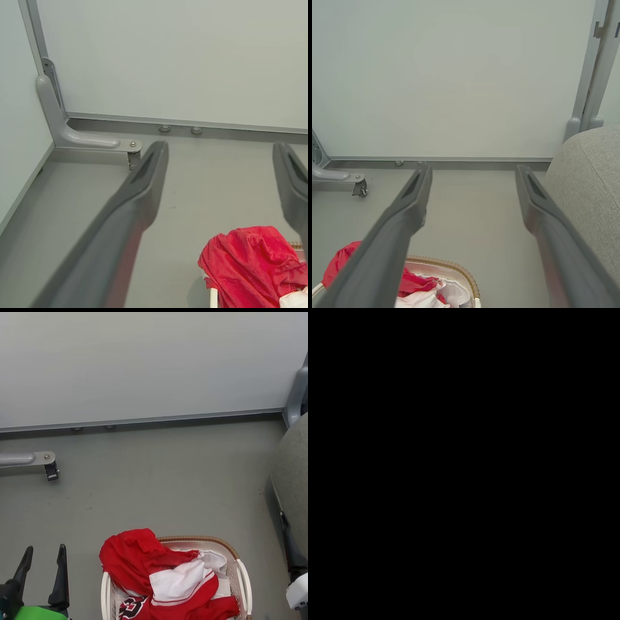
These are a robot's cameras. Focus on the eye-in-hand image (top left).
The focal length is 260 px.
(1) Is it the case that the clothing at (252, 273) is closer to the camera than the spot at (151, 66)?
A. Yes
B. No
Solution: A.
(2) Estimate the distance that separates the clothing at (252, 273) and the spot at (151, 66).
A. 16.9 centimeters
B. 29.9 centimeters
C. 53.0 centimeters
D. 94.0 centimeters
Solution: C.
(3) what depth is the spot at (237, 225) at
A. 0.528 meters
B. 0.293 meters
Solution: A.
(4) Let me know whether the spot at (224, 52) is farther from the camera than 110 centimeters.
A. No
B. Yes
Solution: A.
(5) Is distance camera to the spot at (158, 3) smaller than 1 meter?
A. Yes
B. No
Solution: A.
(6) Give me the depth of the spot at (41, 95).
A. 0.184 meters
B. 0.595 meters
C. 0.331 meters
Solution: B.
